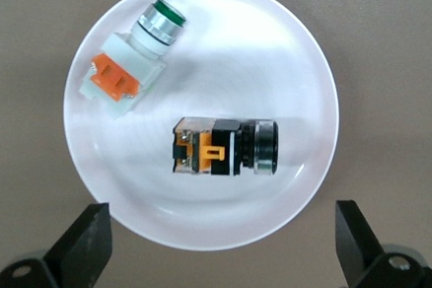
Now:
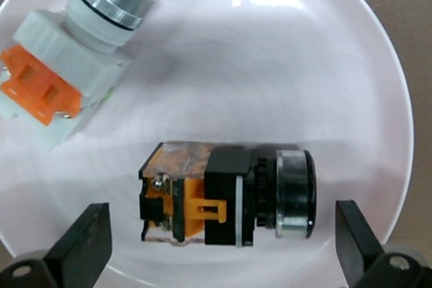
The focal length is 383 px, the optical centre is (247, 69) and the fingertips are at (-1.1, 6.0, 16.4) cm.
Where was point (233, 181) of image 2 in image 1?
[228, 135]
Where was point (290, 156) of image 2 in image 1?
[264, 124]
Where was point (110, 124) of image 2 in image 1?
[150, 106]
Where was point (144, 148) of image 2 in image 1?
[172, 121]
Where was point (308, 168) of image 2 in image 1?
[274, 130]
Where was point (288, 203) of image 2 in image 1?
[261, 151]
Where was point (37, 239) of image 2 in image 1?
[103, 179]
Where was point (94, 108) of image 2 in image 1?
[142, 95]
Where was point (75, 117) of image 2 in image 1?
[133, 98]
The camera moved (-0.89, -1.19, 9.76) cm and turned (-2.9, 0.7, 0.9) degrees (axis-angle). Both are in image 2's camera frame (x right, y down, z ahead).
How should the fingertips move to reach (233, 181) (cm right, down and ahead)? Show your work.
In image 1: (228, 135)
Lens distortion: small
With the camera's turn undone = (228, 135) rotated by (2.9, -0.7, -0.9) degrees = (224, 116)
Shift in y = 116 - 181 = -65 px
Pixels from centre = 116 - 69 = 47 px
Depth = (focal length * move down - pixels from centre * move ahead) / shift = (383 * (-1.19) - 47 * 9.76) / (-65) = (-455.77 - 458.72) / (-65) = -914.49 / (-65) = 14.1 cm
Right of the camera = (x - centre x) * depth / focal length = (233 - 247) * 14.1 / 383 = -0.5 cm
Down from the camera = (y - centre y) * depth / focal length = (181 - 69) * 14.1 / 383 = 4.1 cm
Offset = (right, down, depth) - fingertips = (-0.5, 4.1, 14.1) - (-1.1, 6.0, 16.4) = (0.6, -1.9, -2.3) cm
Between the fingers? no
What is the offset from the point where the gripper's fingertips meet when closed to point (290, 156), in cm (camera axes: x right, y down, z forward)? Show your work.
In image 1: (264, 124)
Lens distortion: small
With the camera's turn undone = (264, 124) rotated by (2.9, -0.7, -0.9) degrees = (260, 104)
Shift in y = 104 - 156 = -52 px
Pixels from centre = 104 - 69 = 35 px
Depth = (focal length * move down - pixels from centre * move ahead) / shift = (383 * (-1.19) - 35 * 9.76) / (-52) = (-455.77 - 341.6) / (-52) = -797.37 / (-52) = 15.3 cm
Right of the camera = (x - centre x) * depth / focal length = (290 - 247) * 15.3 / 383 = 1.7 cm
Down from the camera = (y - centre y) * depth / focal length = (156 - 69) * 15.3 / 383 = 3.5 cm
Offset = (right, down, depth) - fingertips = (1.7, 3.5, 15.3) - (-1.1, 6.0, 16.4) = (2.8, -2.5, -1.1) cm
Between the fingers? no
